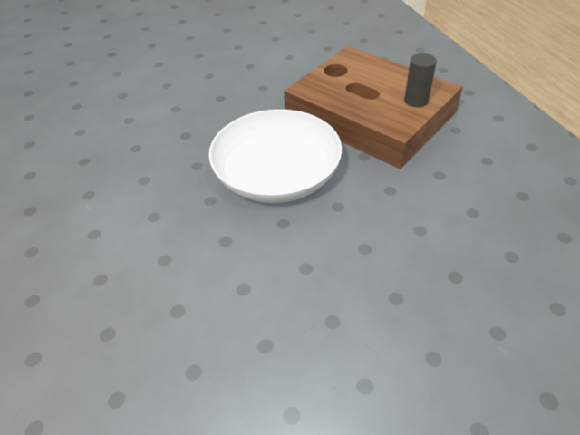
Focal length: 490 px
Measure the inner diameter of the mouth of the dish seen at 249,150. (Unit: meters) 0.079 m.
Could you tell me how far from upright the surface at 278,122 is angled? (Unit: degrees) 31 degrees.
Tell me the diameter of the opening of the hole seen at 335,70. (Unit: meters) 0.017 m.
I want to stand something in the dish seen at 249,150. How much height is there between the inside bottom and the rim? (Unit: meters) 0.013 m.
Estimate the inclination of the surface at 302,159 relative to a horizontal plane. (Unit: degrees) 0 degrees.
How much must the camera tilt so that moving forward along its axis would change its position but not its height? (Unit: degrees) 47 degrees.
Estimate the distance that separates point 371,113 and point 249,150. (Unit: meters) 0.082 m.
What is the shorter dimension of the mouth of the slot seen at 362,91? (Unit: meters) 0.013 m.
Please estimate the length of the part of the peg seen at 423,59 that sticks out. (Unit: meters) 0.030 m.
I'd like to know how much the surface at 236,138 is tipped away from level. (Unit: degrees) 55 degrees.
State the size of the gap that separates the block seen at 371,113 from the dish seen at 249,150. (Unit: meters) 0.007 m.
